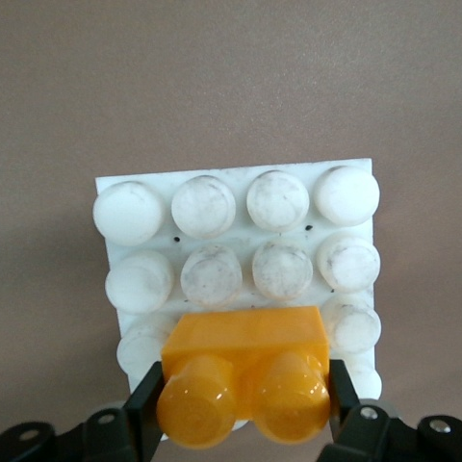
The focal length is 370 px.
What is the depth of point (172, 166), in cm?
17.5
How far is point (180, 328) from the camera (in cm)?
15.3
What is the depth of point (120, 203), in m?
0.16
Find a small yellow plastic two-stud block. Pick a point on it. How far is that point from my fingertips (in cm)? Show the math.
Where the fingertips would meet: at (250, 376), depth ≈ 16.4 cm
Small yellow plastic two-stud block: at (252, 365), depth ≈ 13.5 cm
Ahead = object depth − fingertip depth = 13.5 − 16.4 = -2.9 cm
Right of the fingertips ≈ 0.3 cm
Down from the fingertips ≈ -1.5 cm
Straight-line distance = √(ahead² + right² + down²) = √((-2.9)² + 0.3² + (-1.5)²) = 3.3 cm
